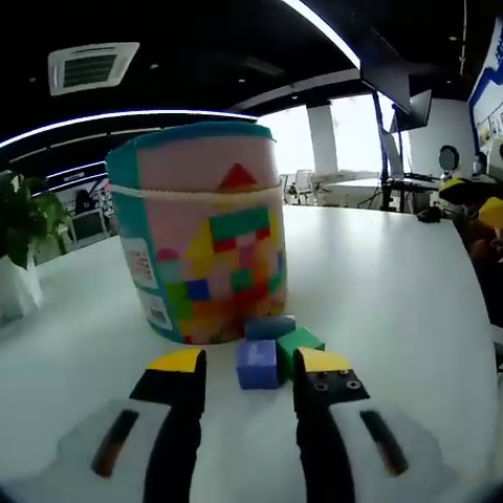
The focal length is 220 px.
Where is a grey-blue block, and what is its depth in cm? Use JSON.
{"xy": [269, 327], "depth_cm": 18.5}
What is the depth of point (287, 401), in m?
0.136
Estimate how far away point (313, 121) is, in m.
4.193
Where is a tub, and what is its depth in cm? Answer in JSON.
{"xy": [197, 231], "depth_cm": 17.0}
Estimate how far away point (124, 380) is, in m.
0.162
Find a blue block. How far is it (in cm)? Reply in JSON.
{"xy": [257, 365], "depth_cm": 14.3}
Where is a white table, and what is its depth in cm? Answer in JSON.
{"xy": [397, 283], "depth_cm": 25.5}
